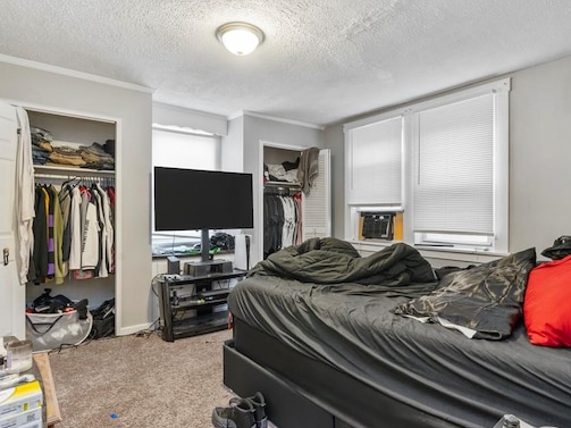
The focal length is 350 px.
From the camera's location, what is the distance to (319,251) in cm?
257

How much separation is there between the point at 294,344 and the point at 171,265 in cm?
236

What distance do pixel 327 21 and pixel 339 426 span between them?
2458 mm

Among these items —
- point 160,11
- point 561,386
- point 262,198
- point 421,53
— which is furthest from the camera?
point 262,198

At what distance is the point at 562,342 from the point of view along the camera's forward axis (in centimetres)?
114

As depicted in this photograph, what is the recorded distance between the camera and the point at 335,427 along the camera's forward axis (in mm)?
1602

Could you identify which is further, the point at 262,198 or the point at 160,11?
the point at 262,198

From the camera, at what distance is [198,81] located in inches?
138

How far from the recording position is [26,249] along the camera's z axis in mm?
2889

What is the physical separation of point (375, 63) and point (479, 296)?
91.2 inches

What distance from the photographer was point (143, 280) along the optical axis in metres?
3.67

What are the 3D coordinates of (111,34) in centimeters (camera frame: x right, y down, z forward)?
(-128, -132, 262)

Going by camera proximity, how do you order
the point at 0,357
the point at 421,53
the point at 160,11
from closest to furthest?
the point at 0,357 < the point at 160,11 < the point at 421,53

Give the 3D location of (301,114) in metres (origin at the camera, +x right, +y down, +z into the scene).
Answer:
(0.21, -1.32, 4.63)

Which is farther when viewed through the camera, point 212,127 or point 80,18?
point 212,127

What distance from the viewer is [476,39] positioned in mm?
2644

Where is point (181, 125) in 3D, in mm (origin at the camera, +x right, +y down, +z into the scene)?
(-1282, -1084, 4324)

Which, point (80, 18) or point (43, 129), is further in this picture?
point (43, 129)

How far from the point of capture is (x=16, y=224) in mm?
2858

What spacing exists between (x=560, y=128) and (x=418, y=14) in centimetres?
169

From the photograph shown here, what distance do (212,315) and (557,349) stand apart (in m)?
3.40

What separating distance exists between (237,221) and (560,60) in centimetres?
340

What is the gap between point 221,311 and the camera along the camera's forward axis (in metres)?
4.12
